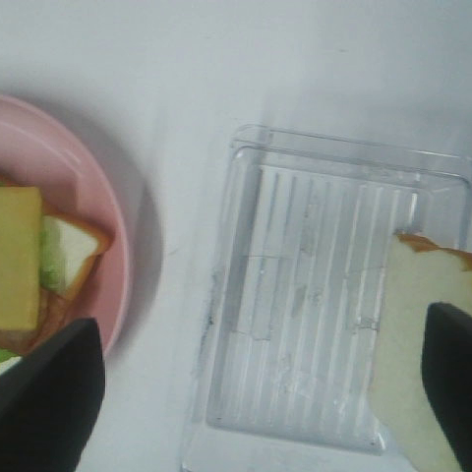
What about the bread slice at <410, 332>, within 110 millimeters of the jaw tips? No
